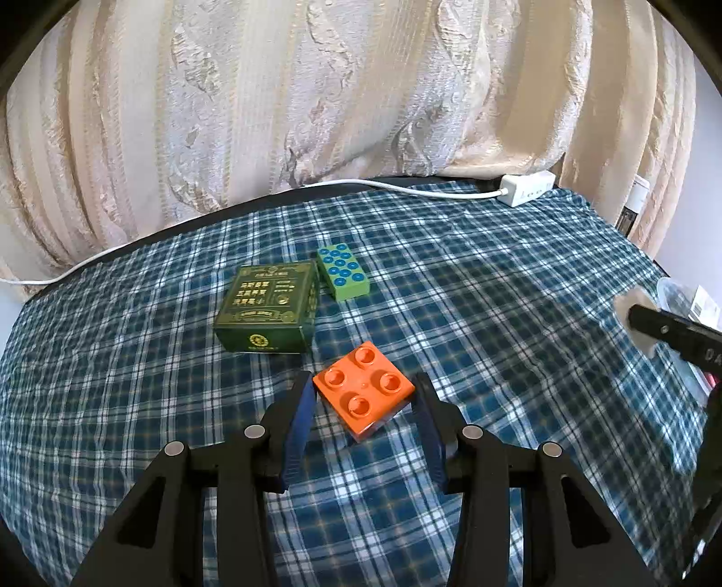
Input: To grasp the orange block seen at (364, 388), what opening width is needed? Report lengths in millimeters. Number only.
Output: 29
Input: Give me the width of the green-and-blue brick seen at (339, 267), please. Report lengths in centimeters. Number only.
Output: 3.2
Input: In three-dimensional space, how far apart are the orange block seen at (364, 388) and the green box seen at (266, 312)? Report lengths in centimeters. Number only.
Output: 9.7
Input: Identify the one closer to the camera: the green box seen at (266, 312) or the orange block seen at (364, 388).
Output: orange block
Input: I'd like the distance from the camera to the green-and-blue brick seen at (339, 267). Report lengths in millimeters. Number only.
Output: 234
